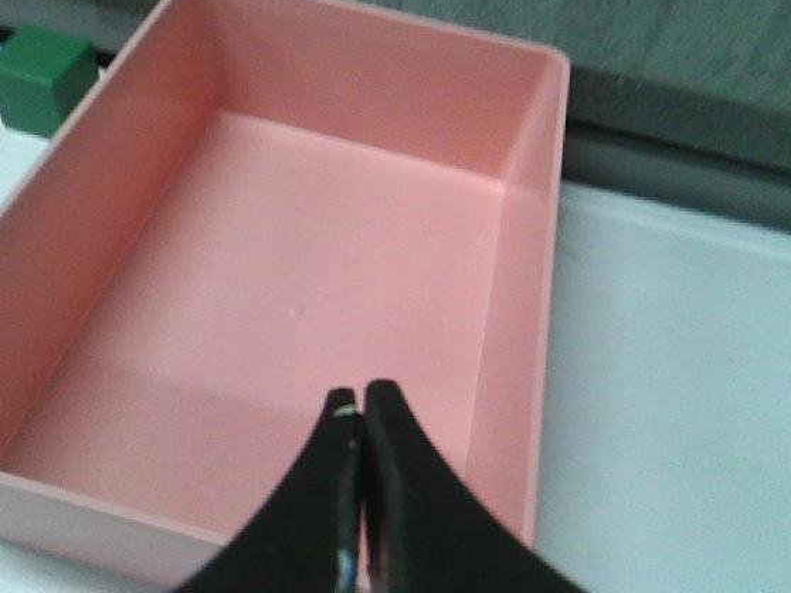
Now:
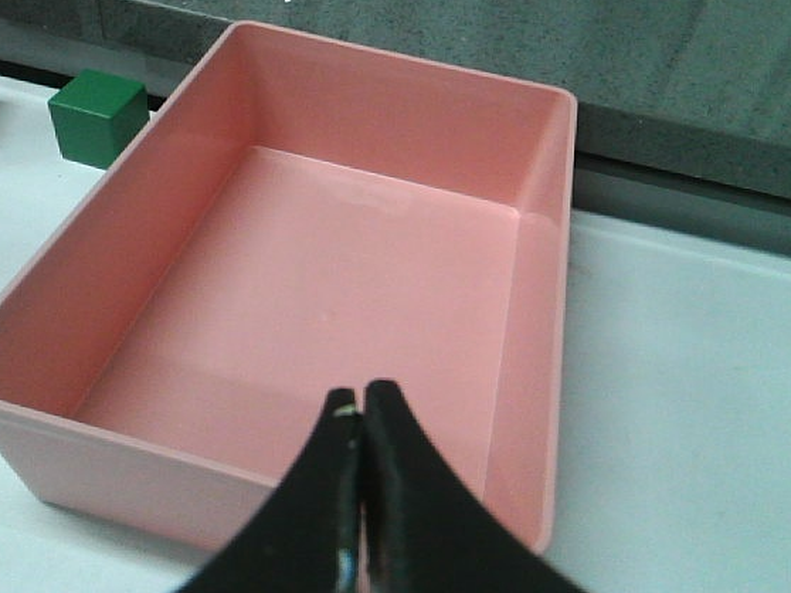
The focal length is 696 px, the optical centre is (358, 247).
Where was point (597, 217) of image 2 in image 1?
[584, 190]
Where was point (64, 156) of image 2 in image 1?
[6, 126]
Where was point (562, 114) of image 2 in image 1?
[553, 77]
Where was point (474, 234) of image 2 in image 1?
[455, 209]
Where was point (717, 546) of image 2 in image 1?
[702, 554]
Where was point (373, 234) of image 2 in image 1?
[347, 211]
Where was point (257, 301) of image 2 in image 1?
[220, 291]
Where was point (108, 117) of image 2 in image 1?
[51, 80]
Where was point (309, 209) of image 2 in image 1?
[278, 182]
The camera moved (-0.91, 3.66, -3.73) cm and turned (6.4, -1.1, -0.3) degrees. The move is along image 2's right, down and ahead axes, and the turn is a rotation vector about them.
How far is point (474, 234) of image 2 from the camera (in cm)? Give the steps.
Match in image 1: (455, 209)
Lens distortion: small
Corrected for the turn = (455, 209) rotated by (-6.4, 1.1, 0.3) degrees = (469, 287)
Disparity in y = 287 − 234 = 53 px
Pixels from centre = 287 − 247 = 40 px
Depth = (focal length × move down − pixels from centre × move ahead) / disparity = (696 × 3.66 − 40 × (-3.73)) / 53 = (2547.36 − (-149.2)) / 53 = 2696.56 / 53 = 50.9 cm
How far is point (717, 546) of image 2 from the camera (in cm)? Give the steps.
Match in image 1: (702, 554)
Lens distortion: small
Corrected for the turn = (702, 554) rotated by (-6.4, 1.1, 0.3) degrees = (738, 658)
Disparity in y = 658 − 546 = 112 px
Pixels from centre = 658 − 247 = 411 px
Depth = (focal length × move down − pixels from centre × move ahead) / disparity = (696 × 3.66 − 411 × (-3.73)) / 112 = (2547.36 − (-1533.03)) / 112 = 4080.39 / 112 = 36.4 cm
